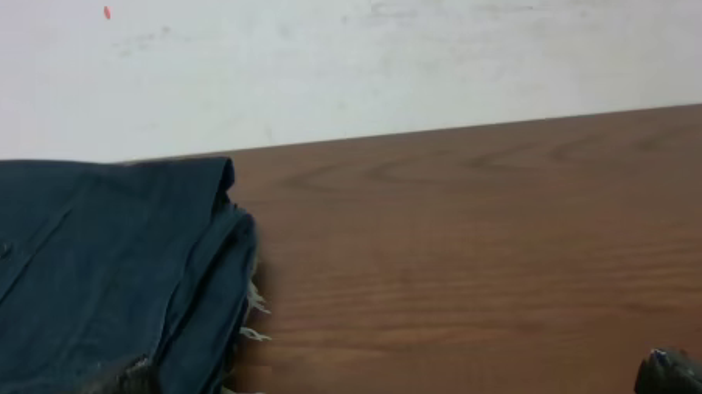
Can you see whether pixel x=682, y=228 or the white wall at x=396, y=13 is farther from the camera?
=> the white wall at x=396, y=13
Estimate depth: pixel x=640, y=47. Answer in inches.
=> 23.3 in
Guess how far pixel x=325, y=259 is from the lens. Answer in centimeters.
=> 41.7 cm
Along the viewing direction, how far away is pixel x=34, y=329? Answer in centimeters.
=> 27.3 cm
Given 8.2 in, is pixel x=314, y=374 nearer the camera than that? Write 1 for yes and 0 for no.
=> 0
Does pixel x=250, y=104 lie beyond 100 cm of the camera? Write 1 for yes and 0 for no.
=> 0
